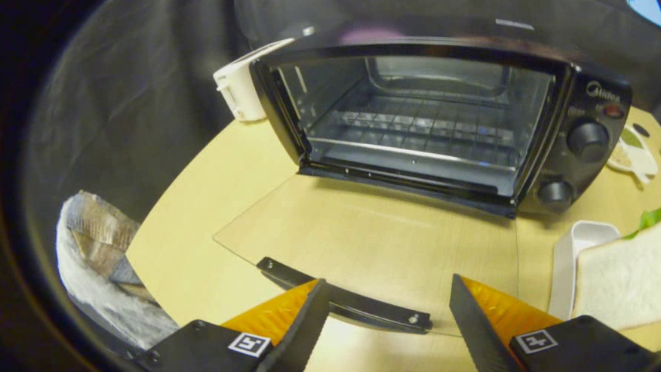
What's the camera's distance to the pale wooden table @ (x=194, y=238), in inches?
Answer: The camera sees the pale wooden table @ (x=194, y=238) at a depth of 14.4 in.
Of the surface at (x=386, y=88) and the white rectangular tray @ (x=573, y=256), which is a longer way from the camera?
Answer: In this photo, of the surface at (x=386, y=88) and the white rectangular tray @ (x=573, y=256), the more distant one is the surface at (x=386, y=88).
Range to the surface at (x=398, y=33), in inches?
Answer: The surface at (x=398, y=33) appears at a camera distance of 6.4 in.
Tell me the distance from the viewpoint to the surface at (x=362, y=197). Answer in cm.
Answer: Looking through the camera, the surface at (x=362, y=197) is about 29.8 cm away.
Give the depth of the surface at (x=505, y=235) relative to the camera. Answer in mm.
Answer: The surface at (x=505, y=235) appears at a camera distance of 204 mm.
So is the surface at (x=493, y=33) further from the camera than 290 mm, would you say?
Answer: No.
